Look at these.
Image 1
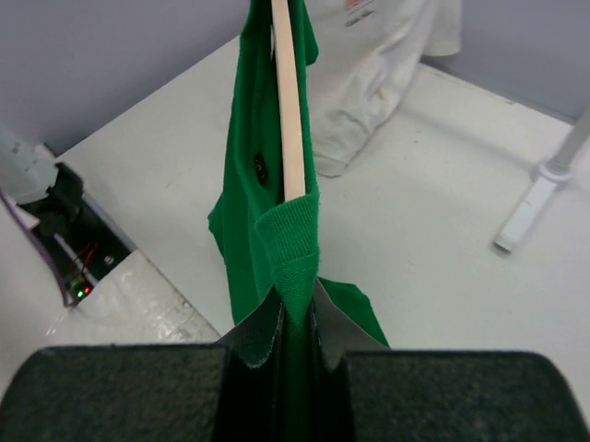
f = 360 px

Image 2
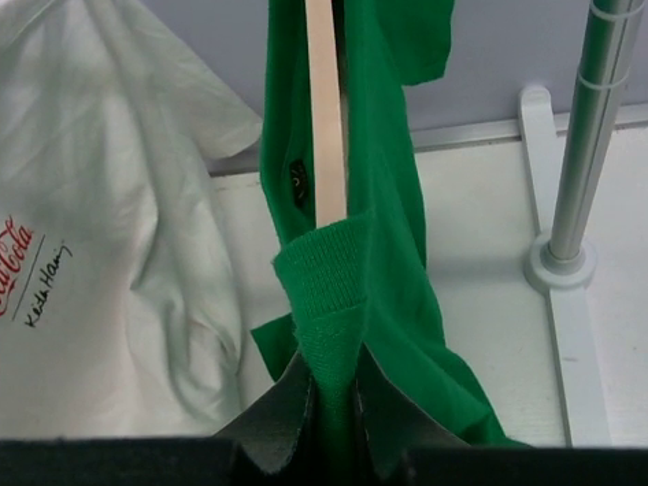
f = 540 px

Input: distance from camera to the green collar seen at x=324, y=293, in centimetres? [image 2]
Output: 11
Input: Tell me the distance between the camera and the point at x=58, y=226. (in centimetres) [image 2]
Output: 39
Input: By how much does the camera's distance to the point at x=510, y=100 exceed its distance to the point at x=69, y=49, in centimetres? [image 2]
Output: 16
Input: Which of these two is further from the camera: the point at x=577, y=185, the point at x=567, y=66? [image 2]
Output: point at x=567, y=66
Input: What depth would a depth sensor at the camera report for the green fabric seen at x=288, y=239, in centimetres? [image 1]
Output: 11
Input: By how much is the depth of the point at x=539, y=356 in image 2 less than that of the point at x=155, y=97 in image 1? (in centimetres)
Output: 39
